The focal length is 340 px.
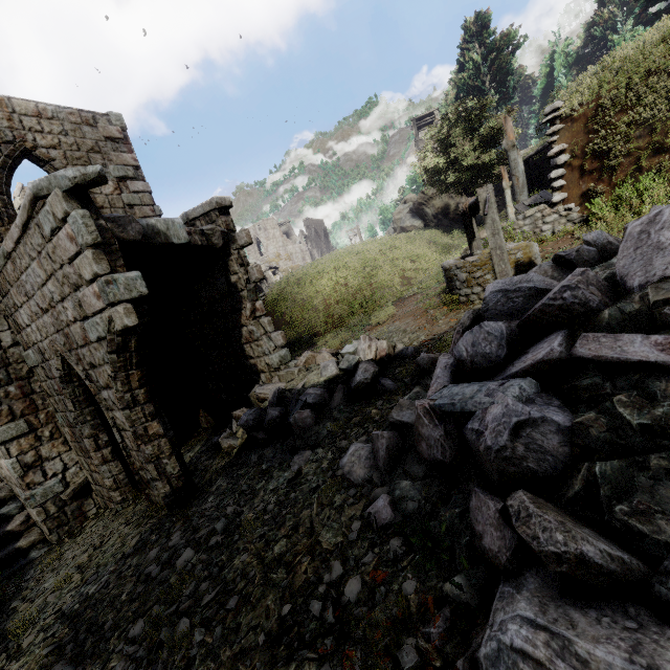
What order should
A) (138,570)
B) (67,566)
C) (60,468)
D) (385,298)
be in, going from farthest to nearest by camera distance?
(385,298) → (60,468) → (67,566) → (138,570)

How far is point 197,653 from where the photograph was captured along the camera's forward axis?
2.95 m

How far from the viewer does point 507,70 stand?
34.4m

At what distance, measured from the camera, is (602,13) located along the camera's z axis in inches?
1148

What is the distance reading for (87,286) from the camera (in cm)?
493

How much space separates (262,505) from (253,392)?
3.59 metres

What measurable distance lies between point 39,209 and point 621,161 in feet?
36.8

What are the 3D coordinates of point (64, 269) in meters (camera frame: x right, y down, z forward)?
(-4.23, -1.02, 5.24)

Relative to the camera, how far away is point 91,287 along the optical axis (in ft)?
15.8

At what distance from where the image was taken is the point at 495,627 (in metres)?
1.69

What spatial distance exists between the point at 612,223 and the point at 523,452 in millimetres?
7151

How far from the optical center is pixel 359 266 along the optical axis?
48.4ft

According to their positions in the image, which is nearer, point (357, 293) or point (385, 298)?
point (385, 298)

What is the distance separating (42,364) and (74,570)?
4485mm

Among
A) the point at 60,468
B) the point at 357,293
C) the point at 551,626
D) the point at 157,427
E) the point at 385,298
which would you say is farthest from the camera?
the point at 357,293

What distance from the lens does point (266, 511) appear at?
432 centimetres

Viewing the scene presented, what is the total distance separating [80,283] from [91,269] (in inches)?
27.4

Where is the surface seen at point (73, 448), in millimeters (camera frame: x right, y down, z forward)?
(-6694, 2911, 8586)

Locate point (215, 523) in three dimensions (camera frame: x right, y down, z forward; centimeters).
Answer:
(-168, 266, 471)

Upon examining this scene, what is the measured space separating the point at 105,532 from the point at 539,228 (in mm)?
12363

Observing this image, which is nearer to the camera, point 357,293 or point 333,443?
point 333,443

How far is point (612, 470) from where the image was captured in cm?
207
